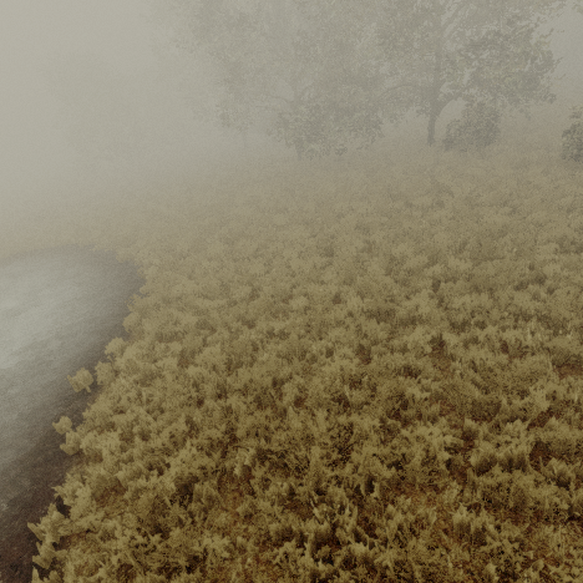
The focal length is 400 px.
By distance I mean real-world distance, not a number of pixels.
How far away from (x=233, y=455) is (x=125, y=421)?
7.36 feet

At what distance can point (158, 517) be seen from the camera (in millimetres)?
4689

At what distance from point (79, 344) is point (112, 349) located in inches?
81.8

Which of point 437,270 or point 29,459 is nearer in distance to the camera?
point 29,459

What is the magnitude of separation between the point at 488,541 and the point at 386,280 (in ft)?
20.2

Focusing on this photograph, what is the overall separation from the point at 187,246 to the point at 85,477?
10427 mm

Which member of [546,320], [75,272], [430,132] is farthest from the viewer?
[430,132]

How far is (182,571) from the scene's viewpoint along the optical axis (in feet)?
14.7

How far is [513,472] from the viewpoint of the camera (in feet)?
15.4

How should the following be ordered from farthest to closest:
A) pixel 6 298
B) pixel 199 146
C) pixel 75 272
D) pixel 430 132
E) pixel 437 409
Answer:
1. pixel 199 146
2. pixel 430 132
3. pixel 75 272
4. pixel 6 298
5. pixel 437 409

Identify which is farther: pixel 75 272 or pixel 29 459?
pixel 75 272

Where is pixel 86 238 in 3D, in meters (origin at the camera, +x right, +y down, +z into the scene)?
(-10.75, -2.76, 20.05)

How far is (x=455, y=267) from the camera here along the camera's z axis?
9.76 meters

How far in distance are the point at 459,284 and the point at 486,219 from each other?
14.9ft

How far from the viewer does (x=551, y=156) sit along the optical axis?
18609mm

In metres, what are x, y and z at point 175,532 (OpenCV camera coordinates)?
(-1.31, 2.71, 4.21)

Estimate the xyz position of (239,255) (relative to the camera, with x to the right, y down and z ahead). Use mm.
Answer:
(-1797, -1179, 13460)

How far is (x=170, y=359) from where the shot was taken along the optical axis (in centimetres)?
789

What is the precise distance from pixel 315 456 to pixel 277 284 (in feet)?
19.4

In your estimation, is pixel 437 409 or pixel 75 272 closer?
pixel 437 409

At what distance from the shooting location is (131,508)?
481cm

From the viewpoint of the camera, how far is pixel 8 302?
14.0 m

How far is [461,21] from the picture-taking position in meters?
23.2
